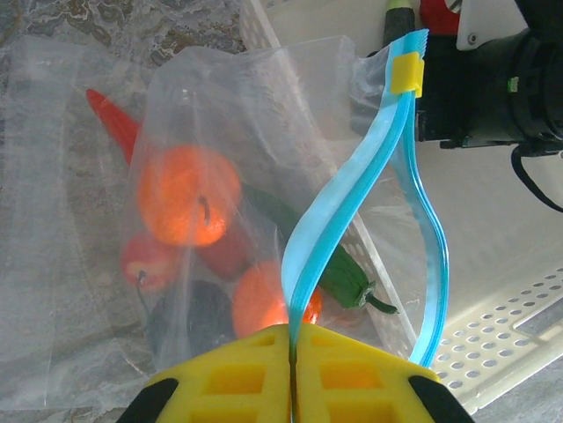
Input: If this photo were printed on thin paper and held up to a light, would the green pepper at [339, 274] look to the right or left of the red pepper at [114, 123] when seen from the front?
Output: Right
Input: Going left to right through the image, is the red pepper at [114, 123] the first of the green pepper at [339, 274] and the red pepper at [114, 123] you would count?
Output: Yes
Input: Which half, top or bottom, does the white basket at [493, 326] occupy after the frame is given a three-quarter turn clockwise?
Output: Top
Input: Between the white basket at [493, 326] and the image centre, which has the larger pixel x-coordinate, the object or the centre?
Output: The object
